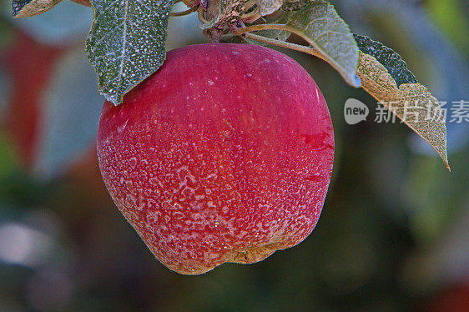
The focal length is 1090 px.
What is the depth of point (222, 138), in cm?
36.6
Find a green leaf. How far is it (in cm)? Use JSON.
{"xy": [128, 17], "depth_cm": 35.9}
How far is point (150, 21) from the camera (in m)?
0.360
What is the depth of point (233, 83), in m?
0.372
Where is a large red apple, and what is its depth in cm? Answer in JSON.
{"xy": [219, 156], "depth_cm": 36.7}
